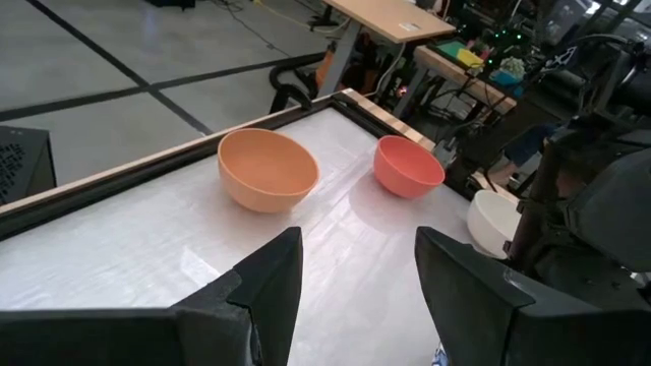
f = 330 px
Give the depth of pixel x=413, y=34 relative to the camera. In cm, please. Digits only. 223.5
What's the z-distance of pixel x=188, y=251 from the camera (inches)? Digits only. 16.1
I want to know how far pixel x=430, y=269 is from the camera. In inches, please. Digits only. 3.7
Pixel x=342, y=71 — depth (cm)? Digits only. 236.5
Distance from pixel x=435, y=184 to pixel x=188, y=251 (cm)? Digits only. 44.4
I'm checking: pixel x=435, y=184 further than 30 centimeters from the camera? Yes
